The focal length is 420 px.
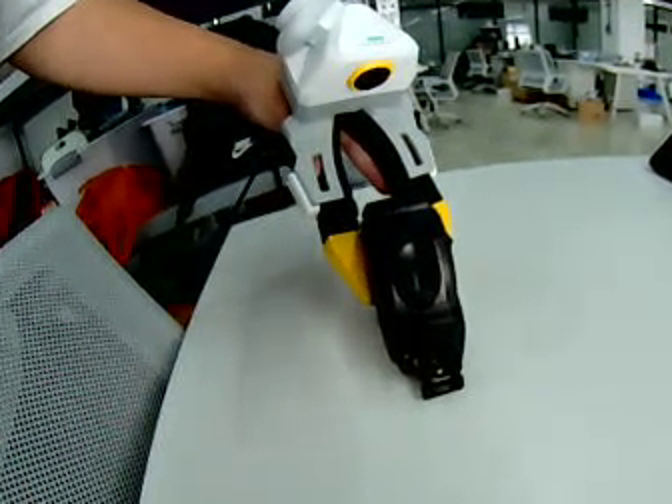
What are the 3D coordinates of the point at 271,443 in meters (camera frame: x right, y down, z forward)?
(-0.040, 0.100, 0.214)

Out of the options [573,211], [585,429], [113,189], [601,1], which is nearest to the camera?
[585,429]

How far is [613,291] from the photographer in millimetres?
248

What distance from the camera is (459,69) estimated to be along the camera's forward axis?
5.060 meters

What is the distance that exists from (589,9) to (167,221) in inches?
228.09

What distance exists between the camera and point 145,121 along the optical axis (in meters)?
1.221

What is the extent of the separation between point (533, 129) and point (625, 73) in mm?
1365

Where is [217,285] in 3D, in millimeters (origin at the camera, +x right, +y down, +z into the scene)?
(-121, 28, 417)

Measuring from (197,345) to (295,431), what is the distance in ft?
0.482

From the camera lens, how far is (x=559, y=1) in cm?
442.6

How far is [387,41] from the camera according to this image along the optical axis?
22.6 centimetres

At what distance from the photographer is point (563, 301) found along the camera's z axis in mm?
254

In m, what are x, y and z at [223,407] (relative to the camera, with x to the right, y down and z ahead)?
(-0.077, 0.093, 0.254)

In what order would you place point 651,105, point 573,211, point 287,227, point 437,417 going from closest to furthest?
1. point 437,417
2. point 573,211
3. point 287,227
4. point 651,105

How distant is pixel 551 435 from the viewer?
166 millimetres

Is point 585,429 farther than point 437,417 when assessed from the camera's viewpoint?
No

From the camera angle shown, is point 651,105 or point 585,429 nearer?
point 585,429

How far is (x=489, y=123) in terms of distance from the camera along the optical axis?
3721 millimetres

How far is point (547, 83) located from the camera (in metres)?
4.001

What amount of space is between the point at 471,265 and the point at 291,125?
17.4cm

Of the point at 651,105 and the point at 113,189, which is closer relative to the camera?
the point at 113,189

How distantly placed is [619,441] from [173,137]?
1338mm

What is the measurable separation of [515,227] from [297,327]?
8.36 inches
